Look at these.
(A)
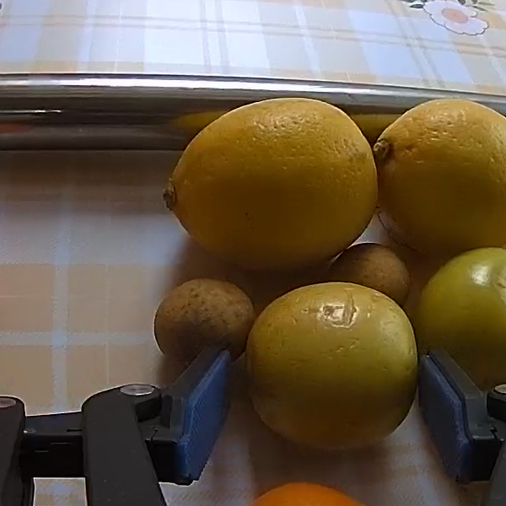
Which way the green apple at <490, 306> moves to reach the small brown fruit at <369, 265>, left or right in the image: left.
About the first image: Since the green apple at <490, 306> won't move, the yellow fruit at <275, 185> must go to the right in the image to meet it.
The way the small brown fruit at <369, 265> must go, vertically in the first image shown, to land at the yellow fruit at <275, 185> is up.
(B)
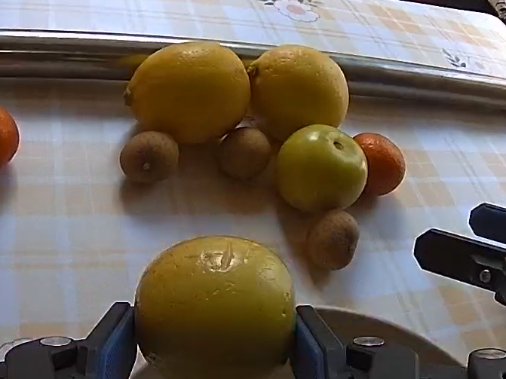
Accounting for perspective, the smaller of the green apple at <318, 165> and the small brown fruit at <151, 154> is the small brown fruit.
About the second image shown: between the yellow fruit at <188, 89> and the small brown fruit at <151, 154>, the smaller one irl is the small brown fruit.
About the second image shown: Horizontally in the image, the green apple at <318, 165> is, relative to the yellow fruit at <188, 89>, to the right.
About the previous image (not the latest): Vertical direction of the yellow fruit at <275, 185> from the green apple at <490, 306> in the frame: up
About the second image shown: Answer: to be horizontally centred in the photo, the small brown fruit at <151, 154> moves right.
